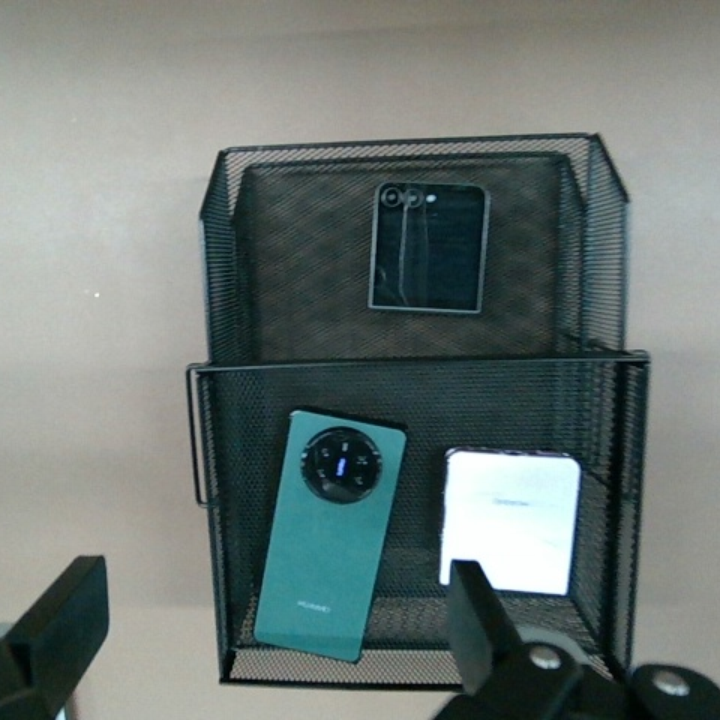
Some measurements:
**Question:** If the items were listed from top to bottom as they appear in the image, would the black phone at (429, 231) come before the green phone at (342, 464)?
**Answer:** yes

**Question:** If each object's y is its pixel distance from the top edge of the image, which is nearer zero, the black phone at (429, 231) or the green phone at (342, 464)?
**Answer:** the black phone

